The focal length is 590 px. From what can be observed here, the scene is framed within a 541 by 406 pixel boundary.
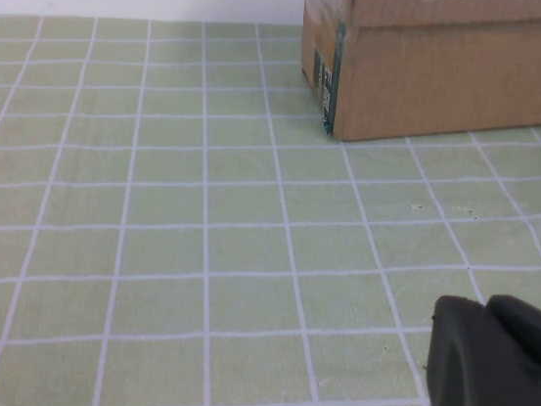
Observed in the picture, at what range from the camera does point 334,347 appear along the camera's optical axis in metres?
0.29

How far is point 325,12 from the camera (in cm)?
41.2

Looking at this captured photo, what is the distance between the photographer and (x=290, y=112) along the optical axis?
45.3 centimetres

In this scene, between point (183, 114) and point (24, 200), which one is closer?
point (24, 200)

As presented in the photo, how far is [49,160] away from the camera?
393 mm

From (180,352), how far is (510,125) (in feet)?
0.97

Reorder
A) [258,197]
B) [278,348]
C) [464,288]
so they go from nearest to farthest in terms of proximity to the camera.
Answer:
[278,348], [464,288], [258,197]

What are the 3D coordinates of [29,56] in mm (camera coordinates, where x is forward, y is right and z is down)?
(502, -203, -124)

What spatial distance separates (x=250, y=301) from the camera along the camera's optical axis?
309 millimetres

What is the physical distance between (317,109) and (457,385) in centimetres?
37.8

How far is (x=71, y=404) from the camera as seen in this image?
259mm

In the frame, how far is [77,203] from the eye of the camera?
0.36 metres

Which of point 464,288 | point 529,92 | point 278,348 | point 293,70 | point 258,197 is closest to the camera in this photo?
point 278,348

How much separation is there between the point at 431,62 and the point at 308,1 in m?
0.12

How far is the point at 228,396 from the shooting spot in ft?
0.87

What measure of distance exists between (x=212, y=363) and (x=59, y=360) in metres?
0.07

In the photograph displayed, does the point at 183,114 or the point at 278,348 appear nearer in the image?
the point at 278,348

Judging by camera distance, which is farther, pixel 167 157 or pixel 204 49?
pixel 204 49

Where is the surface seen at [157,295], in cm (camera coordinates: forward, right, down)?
(30.8, -5.9, 4.9)

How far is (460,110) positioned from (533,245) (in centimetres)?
11.5

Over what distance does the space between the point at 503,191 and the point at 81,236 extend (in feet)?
0.87

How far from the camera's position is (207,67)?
0.50m

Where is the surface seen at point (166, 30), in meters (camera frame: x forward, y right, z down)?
(0.550, -0.095, -0.158)
